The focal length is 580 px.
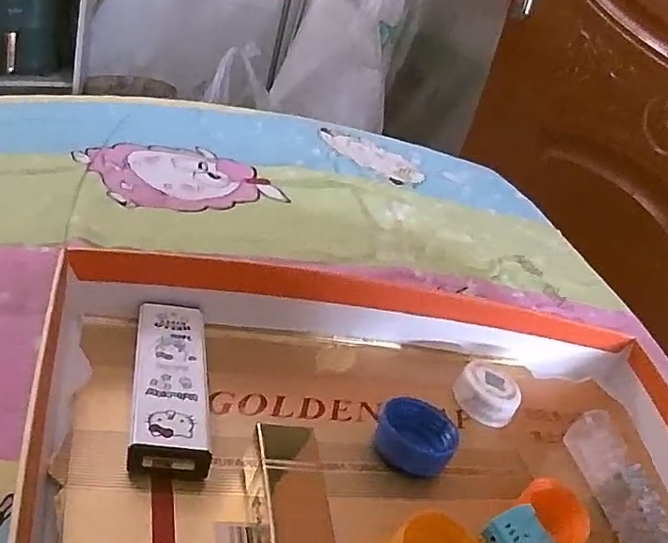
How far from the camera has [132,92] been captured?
1.70m

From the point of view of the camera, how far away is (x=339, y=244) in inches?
13.21

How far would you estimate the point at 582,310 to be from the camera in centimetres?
39.9

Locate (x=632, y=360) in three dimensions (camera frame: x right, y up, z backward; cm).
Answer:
(17.6, -3.7, -30.1)

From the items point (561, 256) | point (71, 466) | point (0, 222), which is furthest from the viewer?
point (561, 256)

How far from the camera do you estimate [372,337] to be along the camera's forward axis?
25.5 cm

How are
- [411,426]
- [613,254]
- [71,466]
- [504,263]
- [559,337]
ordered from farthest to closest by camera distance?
1. [613,254]
2. [504,263]
3. [559,337]
4. [411,426]
5. [71,466]

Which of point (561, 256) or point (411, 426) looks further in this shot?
point (561, 256)

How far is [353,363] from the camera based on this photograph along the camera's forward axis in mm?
241

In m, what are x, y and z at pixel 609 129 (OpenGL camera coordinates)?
(0.413, 0.229, -0.768)

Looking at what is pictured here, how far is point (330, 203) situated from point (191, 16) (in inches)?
65.81

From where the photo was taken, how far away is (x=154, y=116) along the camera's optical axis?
17.71 inches

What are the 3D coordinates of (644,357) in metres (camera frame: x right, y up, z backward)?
(0.180, -0.034, -0.294)

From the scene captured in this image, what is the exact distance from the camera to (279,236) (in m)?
0.32

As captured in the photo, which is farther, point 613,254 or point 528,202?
point 613,254

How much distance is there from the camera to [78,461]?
153 mm

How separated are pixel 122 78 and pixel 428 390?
5.997 ft

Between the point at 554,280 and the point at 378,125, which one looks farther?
the point at 378,125

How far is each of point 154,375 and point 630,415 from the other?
25.6 centimetres

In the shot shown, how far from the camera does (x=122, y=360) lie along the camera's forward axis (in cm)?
19.9

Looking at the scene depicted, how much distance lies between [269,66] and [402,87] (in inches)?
20.40

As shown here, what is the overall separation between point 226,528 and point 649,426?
9.59 inches

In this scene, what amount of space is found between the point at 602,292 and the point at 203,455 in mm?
398
